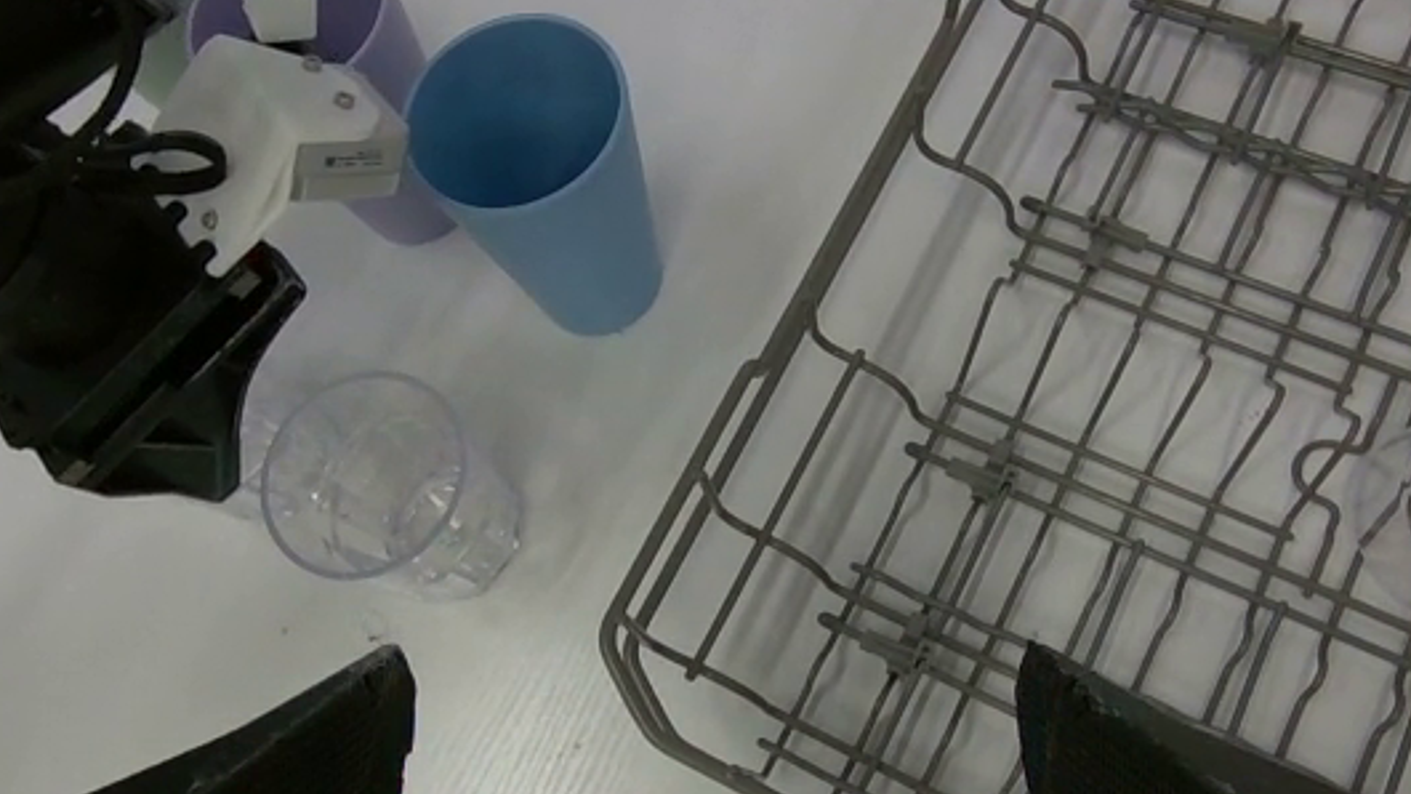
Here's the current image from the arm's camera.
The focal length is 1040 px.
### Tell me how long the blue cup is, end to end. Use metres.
My estimate is 0.124 m.

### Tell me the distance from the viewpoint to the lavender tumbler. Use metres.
It's 0.403 m away.

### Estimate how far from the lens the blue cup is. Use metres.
It's about 0.439 m away.

